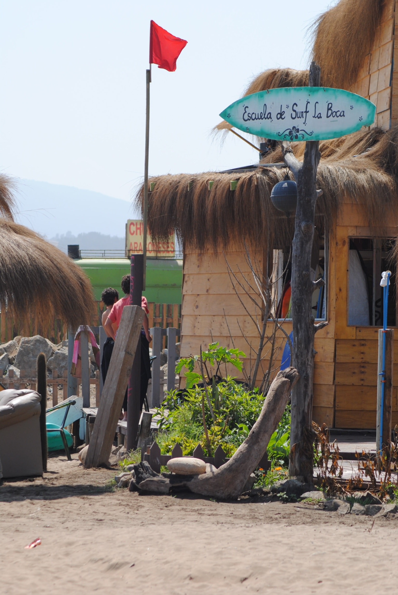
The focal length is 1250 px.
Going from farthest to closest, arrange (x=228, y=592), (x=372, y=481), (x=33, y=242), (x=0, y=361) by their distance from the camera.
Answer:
(x=0, y=361) > (x=33, y=242) > (x=372, y=481) > (x=228, y=592)

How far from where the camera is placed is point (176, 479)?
1049 cm

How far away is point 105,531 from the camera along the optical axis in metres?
8.47

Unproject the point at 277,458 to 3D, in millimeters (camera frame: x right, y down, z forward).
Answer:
(722, 1481, 11547)

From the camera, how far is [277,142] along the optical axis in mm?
19609

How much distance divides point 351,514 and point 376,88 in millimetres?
9286

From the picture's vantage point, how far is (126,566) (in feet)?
23.7

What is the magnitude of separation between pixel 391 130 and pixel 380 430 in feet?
20.1

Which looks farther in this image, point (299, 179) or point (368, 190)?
point (368, 190)

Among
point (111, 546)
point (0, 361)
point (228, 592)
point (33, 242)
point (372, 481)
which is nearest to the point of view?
point (228, 592)

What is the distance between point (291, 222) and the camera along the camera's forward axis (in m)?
15.6

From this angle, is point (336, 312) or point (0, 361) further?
point (0, 361)

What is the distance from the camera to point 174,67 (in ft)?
43.4

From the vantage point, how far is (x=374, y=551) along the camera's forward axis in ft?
25.0

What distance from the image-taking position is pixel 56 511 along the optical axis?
385 inches

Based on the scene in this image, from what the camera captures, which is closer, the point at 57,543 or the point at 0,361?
the point at 57,543

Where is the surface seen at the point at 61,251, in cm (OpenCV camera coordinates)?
(-145, -48, 1321)

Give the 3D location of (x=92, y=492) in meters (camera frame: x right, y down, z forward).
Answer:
(-0.93, 1.71, 10.97)

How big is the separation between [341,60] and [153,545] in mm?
11902

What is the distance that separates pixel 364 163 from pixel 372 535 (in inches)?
315

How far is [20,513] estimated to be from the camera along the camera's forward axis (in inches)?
381

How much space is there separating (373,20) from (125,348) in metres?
7.13

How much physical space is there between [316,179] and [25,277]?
321 cm
